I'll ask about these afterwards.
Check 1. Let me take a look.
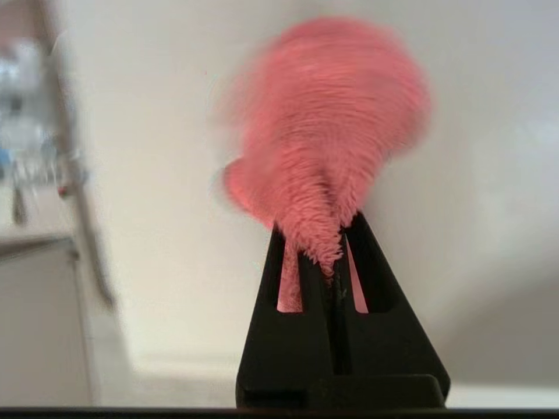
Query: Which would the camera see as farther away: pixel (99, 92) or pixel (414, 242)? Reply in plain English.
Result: My answer is pixel (99, 92).
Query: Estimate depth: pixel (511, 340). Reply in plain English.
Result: Estimated at 0.229 metres.
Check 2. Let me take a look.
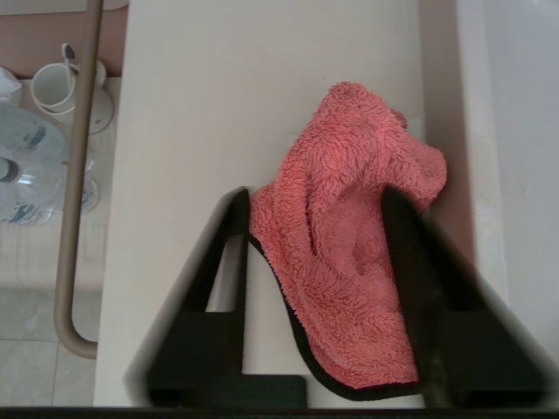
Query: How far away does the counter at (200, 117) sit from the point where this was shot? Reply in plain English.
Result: It's about 0.263 metres away.
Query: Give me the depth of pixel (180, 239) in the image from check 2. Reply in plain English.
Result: About 0.256 metres.
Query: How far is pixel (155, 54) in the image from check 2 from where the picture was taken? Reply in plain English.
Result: The depth is 0.270 metres.
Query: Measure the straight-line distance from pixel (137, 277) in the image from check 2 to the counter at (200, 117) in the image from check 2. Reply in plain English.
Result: Somewhere around 0.118 metres.
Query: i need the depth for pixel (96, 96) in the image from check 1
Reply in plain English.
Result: About 0.299 metres.
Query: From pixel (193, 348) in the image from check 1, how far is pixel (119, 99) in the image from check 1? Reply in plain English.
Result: Estimated: 0.213 metres.
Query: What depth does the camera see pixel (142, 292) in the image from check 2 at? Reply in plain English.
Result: Somewhere near 0.253 metres.
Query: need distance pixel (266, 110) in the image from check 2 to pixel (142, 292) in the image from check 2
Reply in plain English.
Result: Around 0.149 metres, point to point.
